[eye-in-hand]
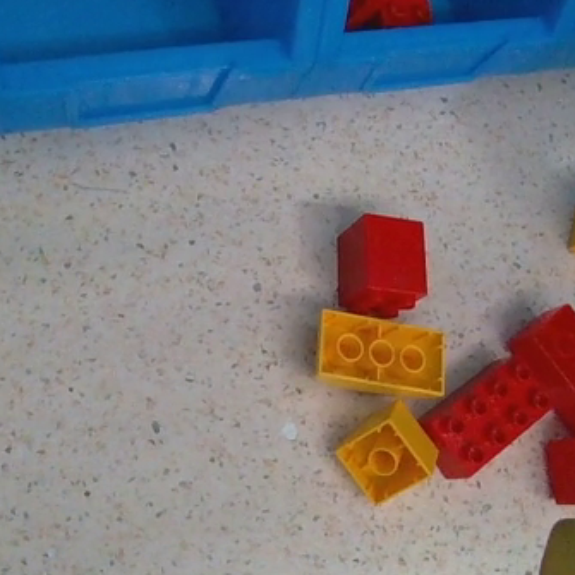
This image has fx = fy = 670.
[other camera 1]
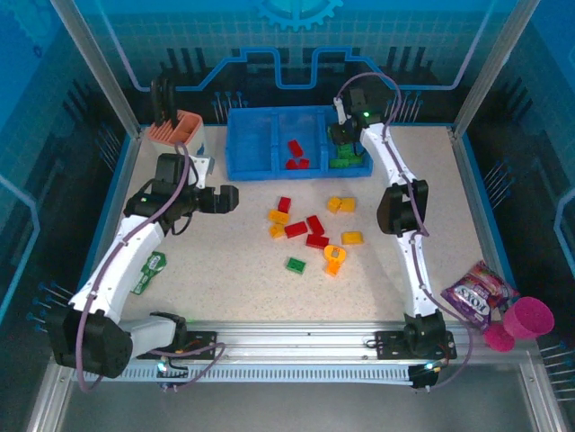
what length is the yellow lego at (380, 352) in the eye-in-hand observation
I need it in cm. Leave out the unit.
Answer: 6.3
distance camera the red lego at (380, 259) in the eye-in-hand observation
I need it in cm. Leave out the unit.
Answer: 31.4
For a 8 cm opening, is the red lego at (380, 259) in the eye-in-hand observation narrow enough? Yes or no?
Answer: Yes
